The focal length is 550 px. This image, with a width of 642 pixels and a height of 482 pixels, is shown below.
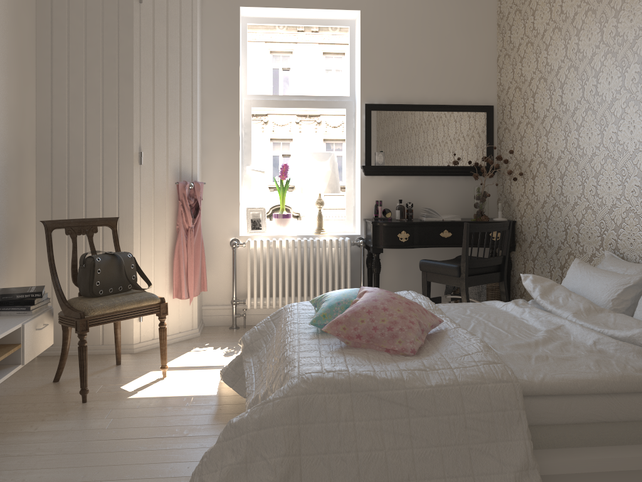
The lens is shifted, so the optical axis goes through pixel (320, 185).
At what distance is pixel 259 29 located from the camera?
4.61m

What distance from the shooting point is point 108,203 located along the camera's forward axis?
3580 millimetres

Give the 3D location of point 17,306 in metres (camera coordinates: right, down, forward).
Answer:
(-1.50, 0.60, 2.73)

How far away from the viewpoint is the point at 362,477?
154 cm

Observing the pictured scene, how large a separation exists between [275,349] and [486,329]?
0.89 metres

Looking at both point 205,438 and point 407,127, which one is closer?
point 205,438

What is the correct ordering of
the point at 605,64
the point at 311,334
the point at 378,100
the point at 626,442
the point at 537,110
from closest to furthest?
1. the point at 626,442
2. the point at 311,334
3. the point at 605,64
4. the point at 537,110
5. the point at 378,100

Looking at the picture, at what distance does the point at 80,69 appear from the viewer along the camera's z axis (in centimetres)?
356

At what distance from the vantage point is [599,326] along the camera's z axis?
2162mm

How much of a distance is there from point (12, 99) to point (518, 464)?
3.15m

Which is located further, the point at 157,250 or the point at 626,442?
the point at 157,250

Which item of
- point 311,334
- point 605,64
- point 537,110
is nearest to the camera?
point 311,334

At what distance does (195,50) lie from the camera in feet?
13.0

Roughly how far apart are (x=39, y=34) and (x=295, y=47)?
194 centimetres

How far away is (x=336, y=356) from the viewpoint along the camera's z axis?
188cm

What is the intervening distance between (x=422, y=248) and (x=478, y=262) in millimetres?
980

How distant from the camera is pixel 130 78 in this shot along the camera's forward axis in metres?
3.59

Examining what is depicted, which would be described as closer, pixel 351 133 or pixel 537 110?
pixel 537 110

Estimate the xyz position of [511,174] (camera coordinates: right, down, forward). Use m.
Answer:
(1.39, -0.08, 4.05)

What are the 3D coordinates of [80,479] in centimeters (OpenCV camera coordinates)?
(-89, 109, 205)

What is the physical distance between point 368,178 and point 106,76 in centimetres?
205

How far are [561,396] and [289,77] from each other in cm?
344

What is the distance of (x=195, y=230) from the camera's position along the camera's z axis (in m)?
3.95
